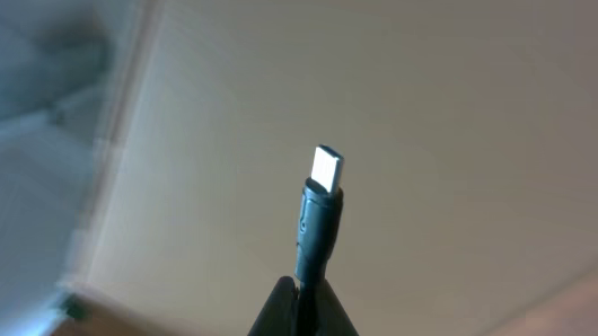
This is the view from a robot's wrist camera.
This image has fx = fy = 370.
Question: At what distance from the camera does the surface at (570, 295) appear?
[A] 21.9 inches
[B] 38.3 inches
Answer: [A]

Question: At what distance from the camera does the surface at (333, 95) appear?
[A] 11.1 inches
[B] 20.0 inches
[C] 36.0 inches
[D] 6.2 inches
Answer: [B]

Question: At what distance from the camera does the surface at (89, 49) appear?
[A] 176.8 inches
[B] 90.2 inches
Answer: [B]

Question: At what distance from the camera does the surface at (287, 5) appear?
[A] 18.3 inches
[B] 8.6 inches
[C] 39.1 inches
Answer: [A]

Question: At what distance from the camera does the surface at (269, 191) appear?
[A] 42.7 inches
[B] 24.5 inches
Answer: [B]

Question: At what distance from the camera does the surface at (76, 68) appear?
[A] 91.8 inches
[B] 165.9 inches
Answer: [A]

